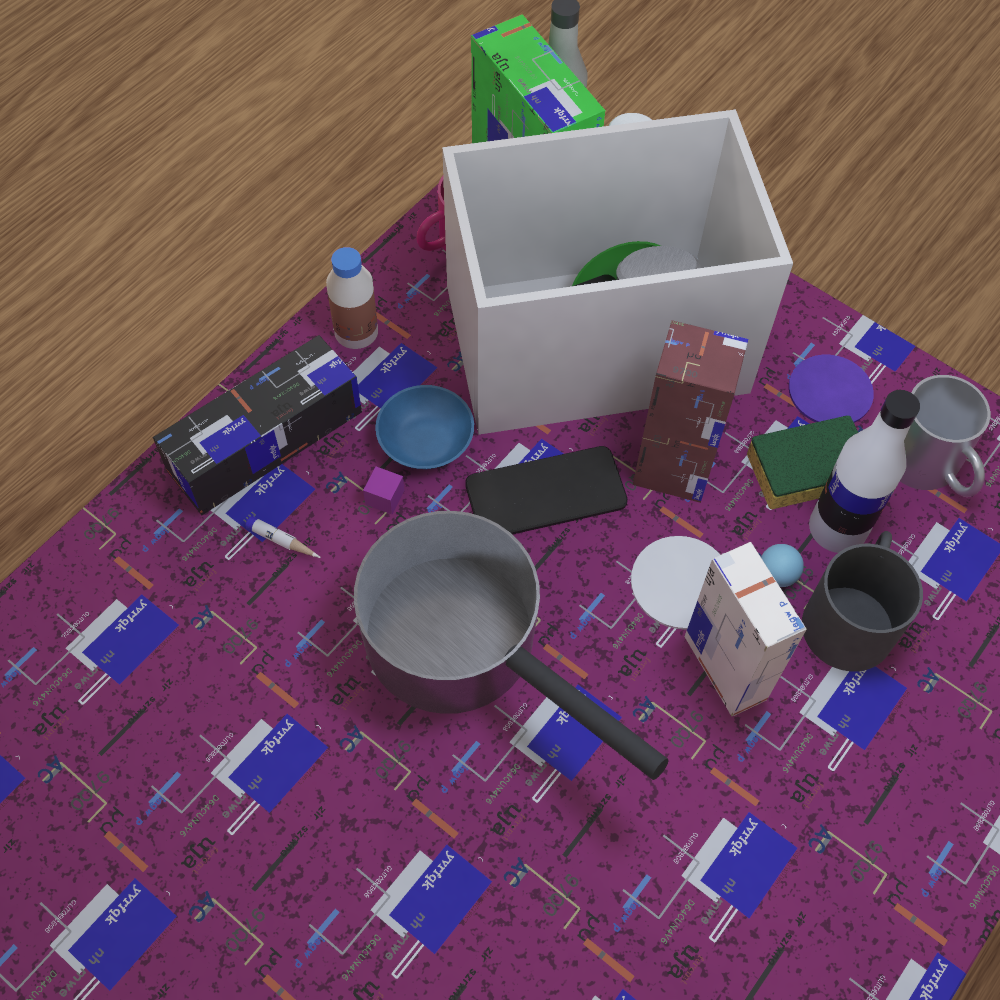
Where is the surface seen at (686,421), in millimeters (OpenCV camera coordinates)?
(176, -74, 1221)

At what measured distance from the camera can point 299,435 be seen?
4.390ft

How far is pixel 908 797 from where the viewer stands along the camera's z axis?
1.195m

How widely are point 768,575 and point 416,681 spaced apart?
0.324 meters

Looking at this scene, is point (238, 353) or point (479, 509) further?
point (238, 353)

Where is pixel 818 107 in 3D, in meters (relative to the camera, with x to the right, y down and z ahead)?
(0.631, -0.778, 2.569)

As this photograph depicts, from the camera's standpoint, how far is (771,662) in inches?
44.34

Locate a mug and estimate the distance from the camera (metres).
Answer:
[947, 419], 1.359 metres

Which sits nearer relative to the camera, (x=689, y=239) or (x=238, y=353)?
(x=689, y=239)

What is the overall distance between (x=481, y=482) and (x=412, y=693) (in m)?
0.252

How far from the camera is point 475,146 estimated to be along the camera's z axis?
1280mm

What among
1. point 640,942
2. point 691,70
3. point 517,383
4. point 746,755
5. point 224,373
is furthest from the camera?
point 691,70

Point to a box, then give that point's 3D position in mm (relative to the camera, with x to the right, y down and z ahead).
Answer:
[688,409], at (175, -84, 1204)

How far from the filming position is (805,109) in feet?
8.417

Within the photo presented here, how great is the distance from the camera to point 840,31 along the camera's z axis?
8.770 ft

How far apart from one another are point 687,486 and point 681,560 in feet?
0.252

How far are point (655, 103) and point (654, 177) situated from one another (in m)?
1.295

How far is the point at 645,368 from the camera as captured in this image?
4.349 feet

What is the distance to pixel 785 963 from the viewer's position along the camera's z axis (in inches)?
44.22
